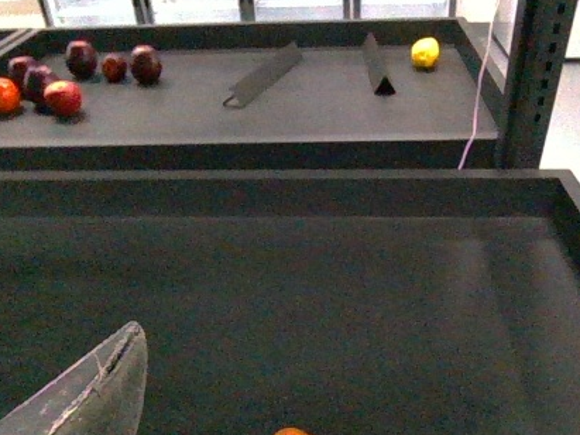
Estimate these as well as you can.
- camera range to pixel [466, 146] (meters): 0.879
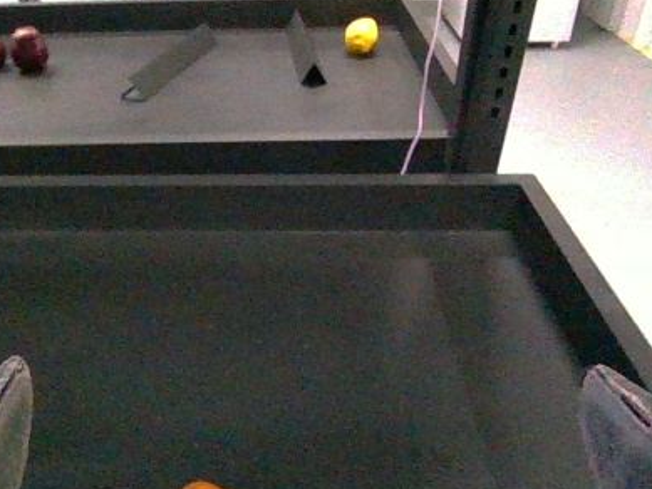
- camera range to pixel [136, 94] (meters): 1.181
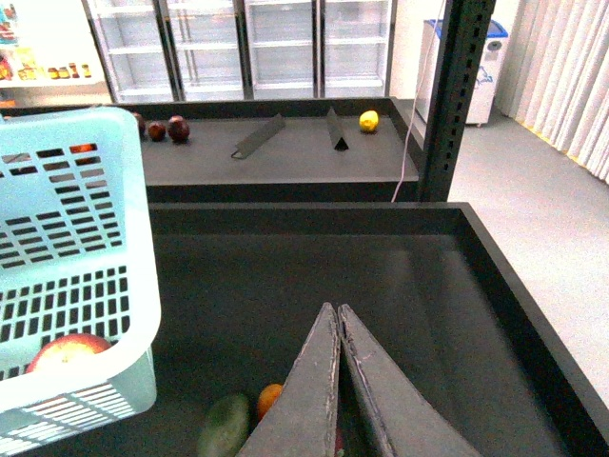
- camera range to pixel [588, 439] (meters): 0.424
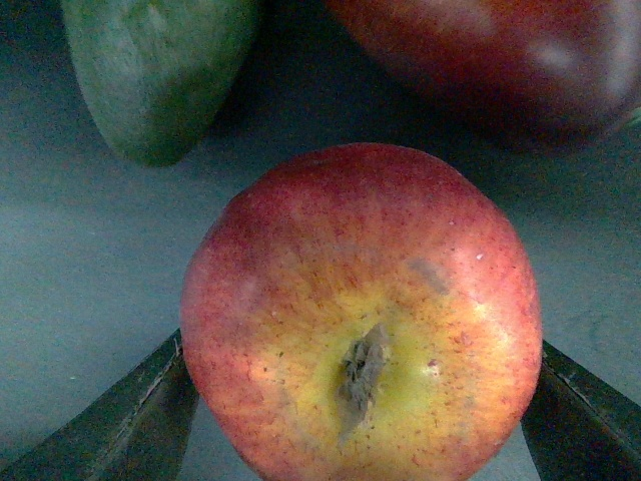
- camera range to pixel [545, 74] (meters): 0.095
